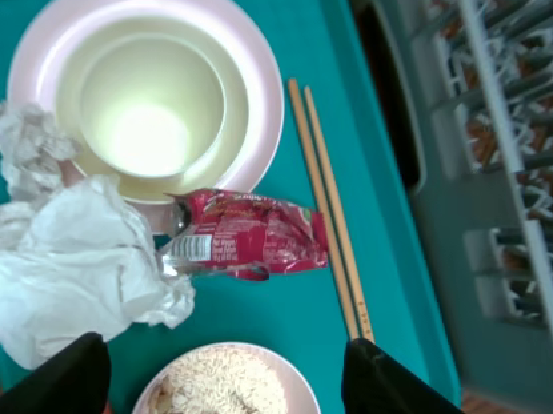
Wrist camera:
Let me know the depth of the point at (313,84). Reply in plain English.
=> Approximately 13.5 in.
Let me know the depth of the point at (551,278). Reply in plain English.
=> Approximately 10.5 in.
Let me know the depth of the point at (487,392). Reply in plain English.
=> Approximately 12.9 in.
